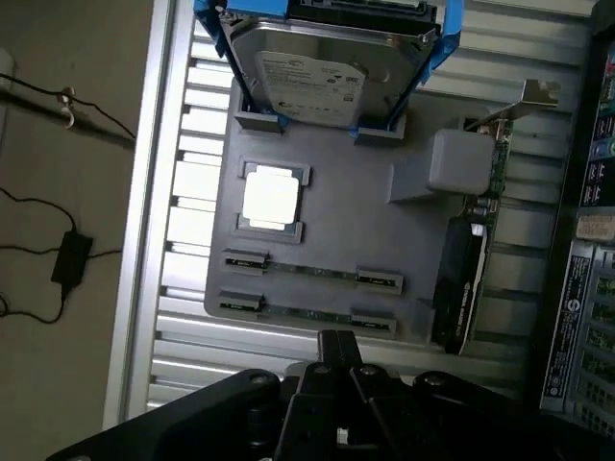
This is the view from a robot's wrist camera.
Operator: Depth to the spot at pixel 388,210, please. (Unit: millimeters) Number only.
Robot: 316
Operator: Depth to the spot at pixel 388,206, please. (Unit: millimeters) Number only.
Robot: 315
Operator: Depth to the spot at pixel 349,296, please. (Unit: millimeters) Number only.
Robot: 319
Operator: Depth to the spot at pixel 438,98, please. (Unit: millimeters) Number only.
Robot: 316
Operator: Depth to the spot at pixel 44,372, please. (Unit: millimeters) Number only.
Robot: 1244
